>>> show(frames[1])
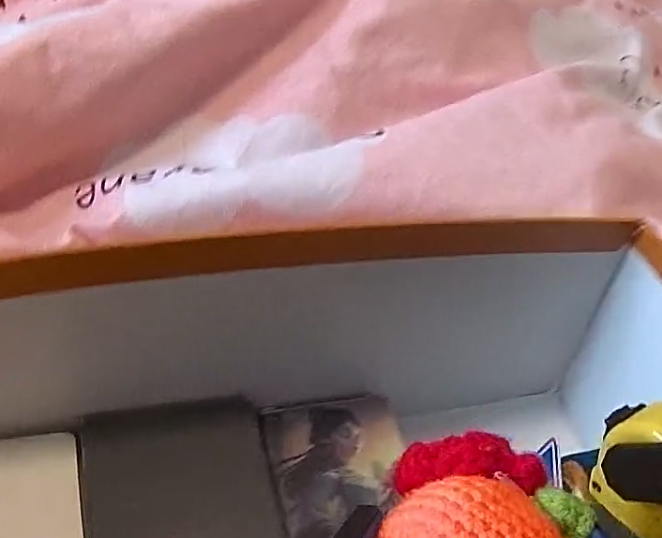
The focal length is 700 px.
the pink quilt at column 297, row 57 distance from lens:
41.9 cm
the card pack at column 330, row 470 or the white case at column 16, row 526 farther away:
the card pack
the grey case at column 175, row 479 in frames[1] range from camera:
25.0 cm
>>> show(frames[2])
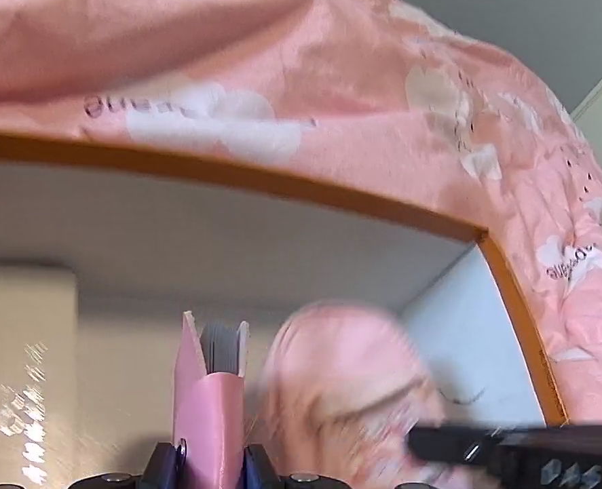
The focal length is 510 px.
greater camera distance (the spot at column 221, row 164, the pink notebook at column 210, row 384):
the spot at column 221, row 164
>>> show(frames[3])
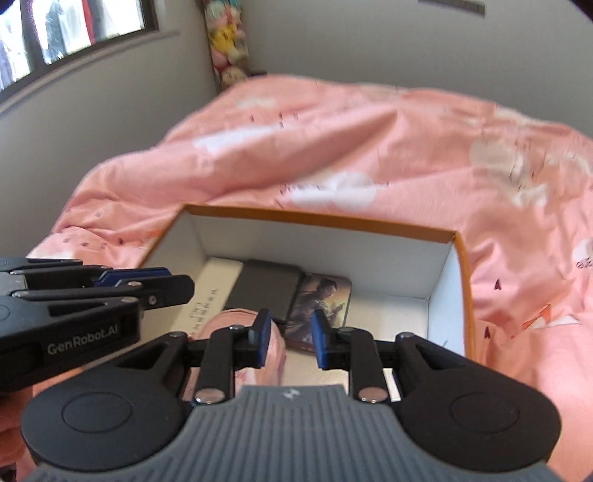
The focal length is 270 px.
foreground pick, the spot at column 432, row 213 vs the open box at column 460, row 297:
the open box at column 460, row 297
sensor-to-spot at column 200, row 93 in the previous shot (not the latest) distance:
38.7 cm
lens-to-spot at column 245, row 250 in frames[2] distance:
27.7 cm
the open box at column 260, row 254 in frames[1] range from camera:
23.7 cm
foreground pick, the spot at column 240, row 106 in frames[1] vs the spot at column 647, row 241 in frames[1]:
the spot at column 647, row 241 in frames[1]
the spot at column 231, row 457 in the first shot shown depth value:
25.9 cm
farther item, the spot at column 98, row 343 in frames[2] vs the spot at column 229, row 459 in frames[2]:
the spot at column 98, row 343 in frames[2]
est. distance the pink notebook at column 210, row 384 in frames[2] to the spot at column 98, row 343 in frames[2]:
14.4 cm
